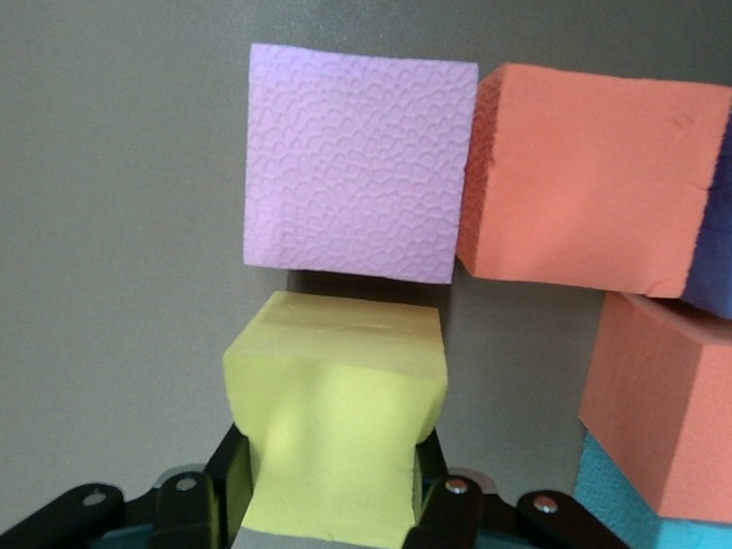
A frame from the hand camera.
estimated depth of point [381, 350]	143 mm
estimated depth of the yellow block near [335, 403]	133 mm
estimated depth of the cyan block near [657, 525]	160 mm
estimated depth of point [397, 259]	136 mm
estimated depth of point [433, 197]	132 mm
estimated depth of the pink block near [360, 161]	131 mm
